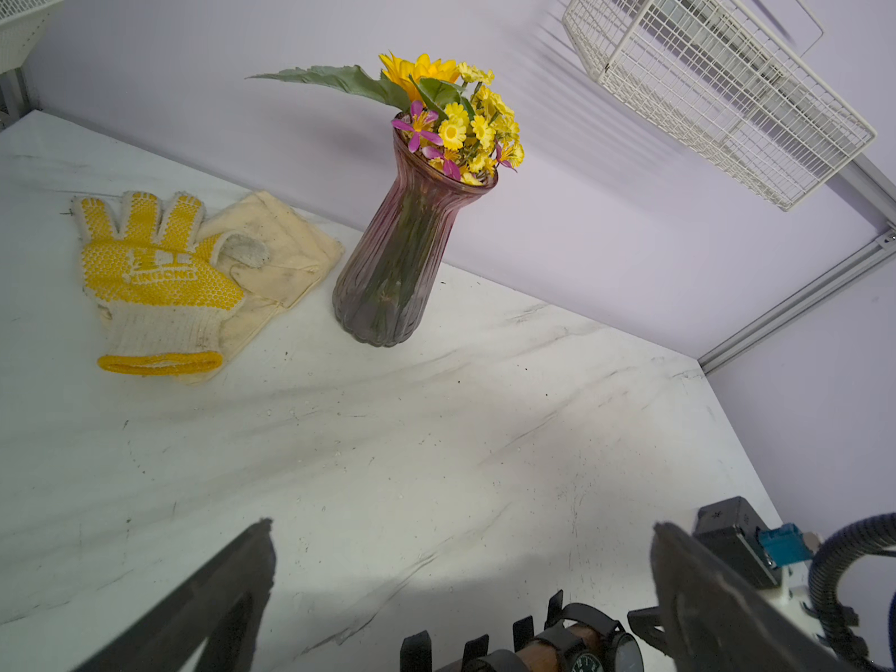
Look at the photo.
The separation between the fingertips and the yellow work glove measures 372mm.
